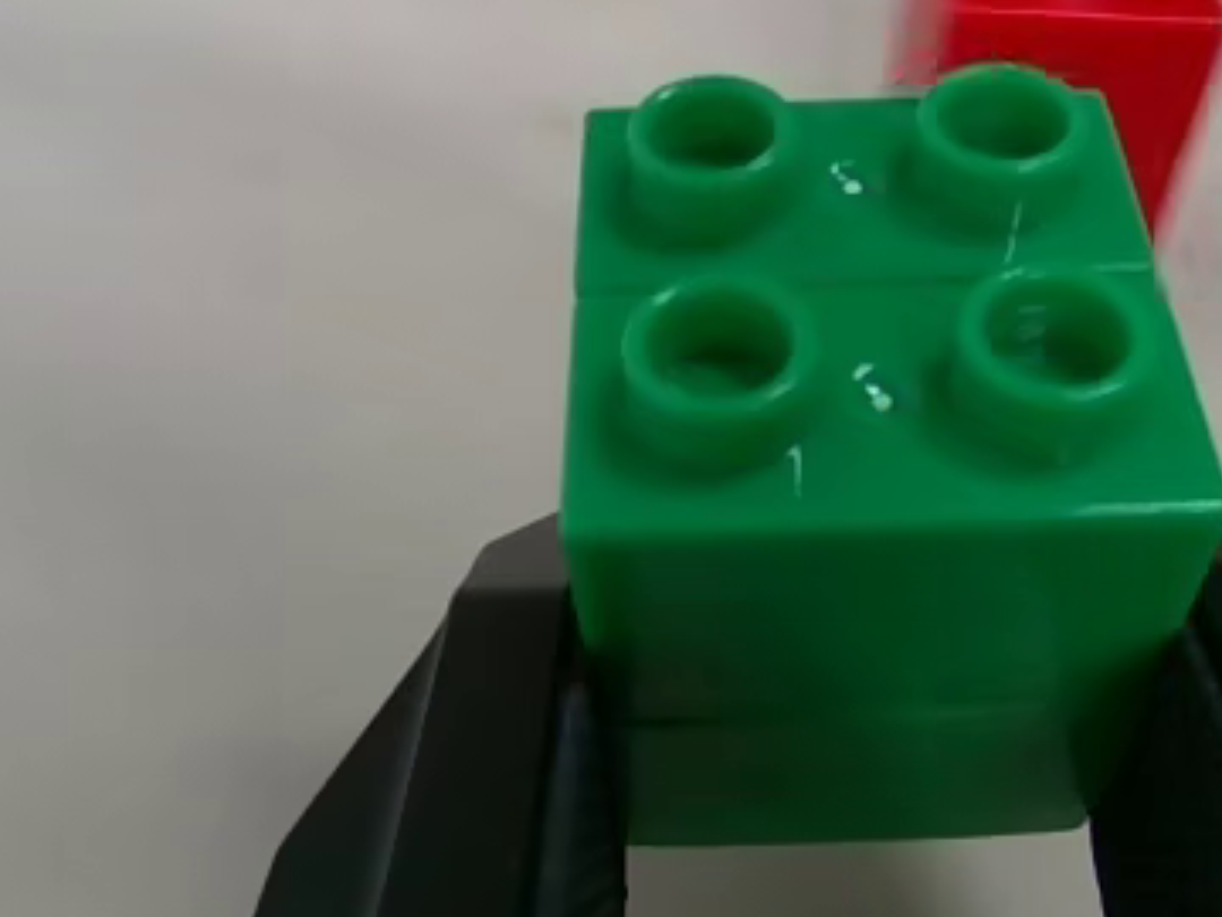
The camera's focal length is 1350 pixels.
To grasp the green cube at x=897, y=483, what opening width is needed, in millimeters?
Close to 33 mm.
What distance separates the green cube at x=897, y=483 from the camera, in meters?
Somewhere near 0.068 m.
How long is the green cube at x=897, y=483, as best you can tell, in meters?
Looks like 0.047 m.
